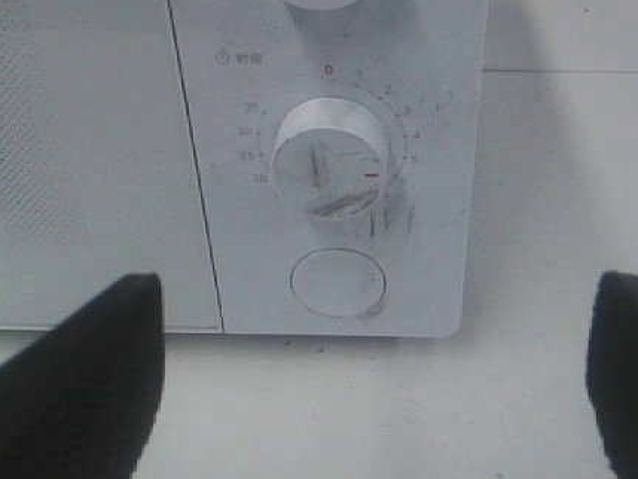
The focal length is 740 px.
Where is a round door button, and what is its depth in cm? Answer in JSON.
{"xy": [338, 281], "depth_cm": 27.7}
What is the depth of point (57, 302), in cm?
28.9
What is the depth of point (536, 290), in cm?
34.0
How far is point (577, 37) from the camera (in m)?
0.552
